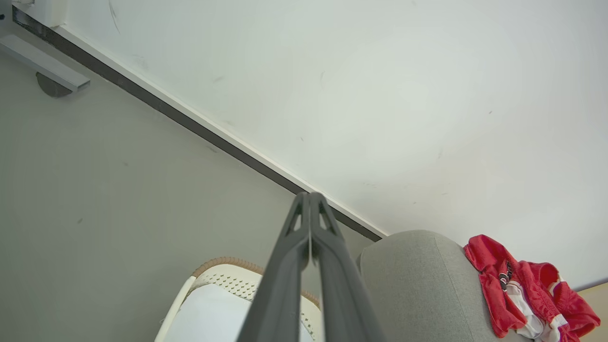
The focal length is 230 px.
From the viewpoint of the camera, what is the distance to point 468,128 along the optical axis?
0.647 metres

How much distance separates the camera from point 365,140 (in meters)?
0.698

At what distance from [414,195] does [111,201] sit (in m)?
0.873

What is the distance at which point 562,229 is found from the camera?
0.891 metres

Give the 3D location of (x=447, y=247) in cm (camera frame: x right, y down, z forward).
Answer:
(36.3, 16.9, 57.8)

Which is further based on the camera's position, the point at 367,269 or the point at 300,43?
the point at 367,269

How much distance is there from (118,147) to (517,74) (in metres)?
0.977

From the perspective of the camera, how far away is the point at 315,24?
0.512 meters

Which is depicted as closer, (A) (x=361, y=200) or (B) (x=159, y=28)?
(B) (x=159, y=28)

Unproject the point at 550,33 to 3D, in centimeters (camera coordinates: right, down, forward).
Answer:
(54.8, -32.7, 47.8)

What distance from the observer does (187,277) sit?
0.477 metres

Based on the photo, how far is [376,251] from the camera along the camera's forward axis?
0.666m

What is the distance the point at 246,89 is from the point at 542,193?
3.413 feet

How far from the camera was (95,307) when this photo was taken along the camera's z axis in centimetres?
36.1

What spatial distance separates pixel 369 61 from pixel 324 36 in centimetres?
12.1

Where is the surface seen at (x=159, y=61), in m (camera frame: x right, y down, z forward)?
(-0.372, -0.309, 0.585)

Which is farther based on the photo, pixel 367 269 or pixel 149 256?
pixel 367 269

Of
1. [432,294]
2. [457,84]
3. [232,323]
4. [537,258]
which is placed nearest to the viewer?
[232,323]

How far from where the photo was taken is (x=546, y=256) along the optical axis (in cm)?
101.4

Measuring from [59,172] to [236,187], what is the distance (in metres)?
0.387

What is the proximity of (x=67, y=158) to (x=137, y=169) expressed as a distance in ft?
0.411

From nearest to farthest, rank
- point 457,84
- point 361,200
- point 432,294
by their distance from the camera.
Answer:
point 432,294 < point 457,84 < point 361,200

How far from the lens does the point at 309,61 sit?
1.855 ft
